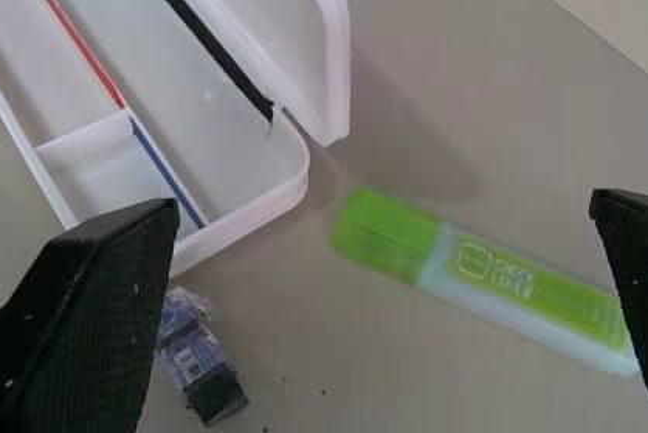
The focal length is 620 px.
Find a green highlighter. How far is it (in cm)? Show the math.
Location: (406, 244)
Endpoints: (479, 314), (507, 250)
Size in pixels = √((507 - 479)² + (314 - 250)²) = 70 px
Physical size ≈ 2.3 cm
Depth = focal length × physical size / size in pixels = 620 × 2.3 / 70 = 20.4 cm
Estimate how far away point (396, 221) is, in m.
0.206
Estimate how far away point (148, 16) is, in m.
0.259
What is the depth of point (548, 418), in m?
0.188
